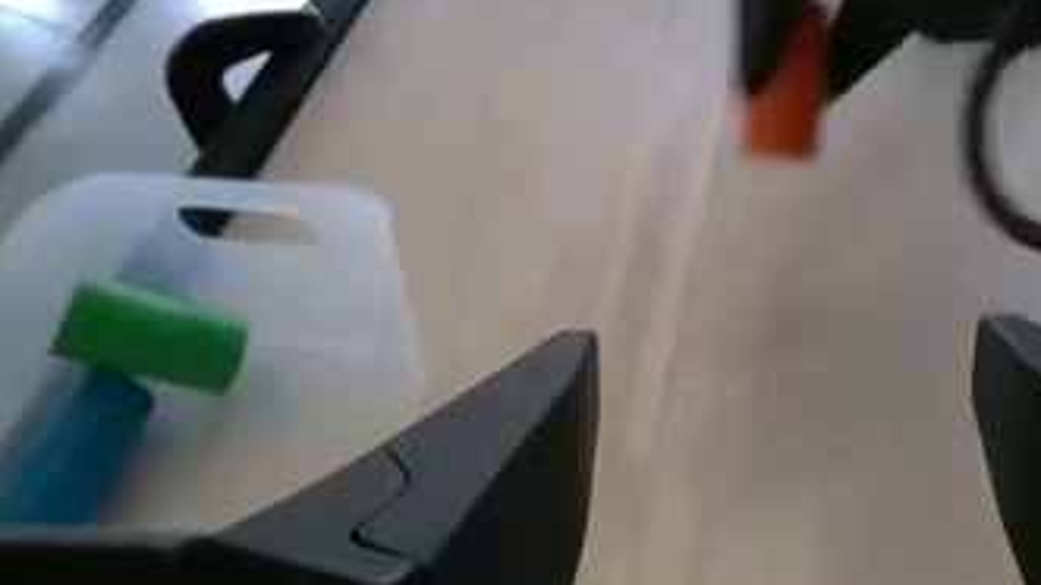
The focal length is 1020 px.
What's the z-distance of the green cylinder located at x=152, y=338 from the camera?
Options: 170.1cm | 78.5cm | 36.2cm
36.2cm
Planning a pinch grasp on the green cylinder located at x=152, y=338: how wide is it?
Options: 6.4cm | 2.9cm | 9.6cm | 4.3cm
2.9cm
